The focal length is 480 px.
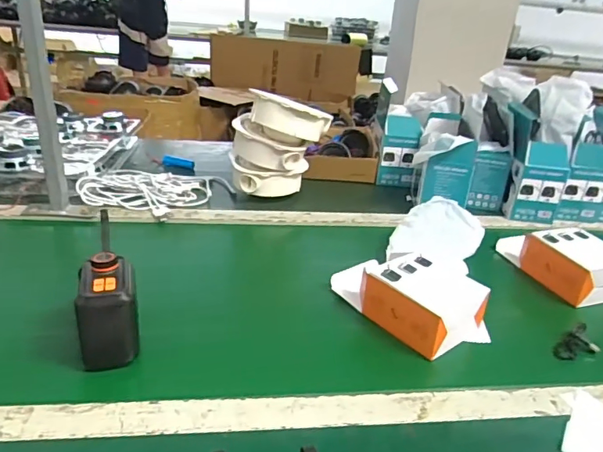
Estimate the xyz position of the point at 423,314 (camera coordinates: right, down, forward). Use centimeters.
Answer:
(13.8, 10.0, 54.0)

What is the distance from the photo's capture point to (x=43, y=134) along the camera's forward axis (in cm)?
75.7

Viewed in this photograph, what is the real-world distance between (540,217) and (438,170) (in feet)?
0.80

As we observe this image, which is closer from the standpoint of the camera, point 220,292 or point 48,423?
point 48,423

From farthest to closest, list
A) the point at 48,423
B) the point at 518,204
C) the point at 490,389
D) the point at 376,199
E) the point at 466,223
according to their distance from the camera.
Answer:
1. the point at 376,199
2. the point at 518,204
3. the point at 466,223
4. the point at 490,389
5. the point at 48,423

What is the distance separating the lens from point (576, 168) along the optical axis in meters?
0.90

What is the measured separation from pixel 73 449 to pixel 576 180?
90.9cm

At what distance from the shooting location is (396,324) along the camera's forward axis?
0.57 meters

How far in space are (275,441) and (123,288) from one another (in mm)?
209

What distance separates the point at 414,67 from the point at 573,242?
2199 millimetres

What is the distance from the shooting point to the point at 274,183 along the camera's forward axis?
2.923 feet

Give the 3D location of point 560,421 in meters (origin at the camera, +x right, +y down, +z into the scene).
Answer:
(0.255, 0.192, 0.467)

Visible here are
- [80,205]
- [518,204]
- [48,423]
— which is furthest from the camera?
[518,204]

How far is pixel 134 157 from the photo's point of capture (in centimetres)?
111.3

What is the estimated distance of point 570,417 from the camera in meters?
0.48

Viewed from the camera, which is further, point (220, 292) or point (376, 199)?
point (376, 199)

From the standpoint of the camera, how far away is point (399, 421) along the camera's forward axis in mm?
461

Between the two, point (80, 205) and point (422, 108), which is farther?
point (422, 108)

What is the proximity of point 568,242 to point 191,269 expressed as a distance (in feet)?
2.09

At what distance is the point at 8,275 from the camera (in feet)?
3.28

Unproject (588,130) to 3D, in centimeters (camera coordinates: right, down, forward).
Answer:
(54.5, -18.0, 89.7)

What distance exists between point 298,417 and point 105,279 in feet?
0.77

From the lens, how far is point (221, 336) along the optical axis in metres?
0.80
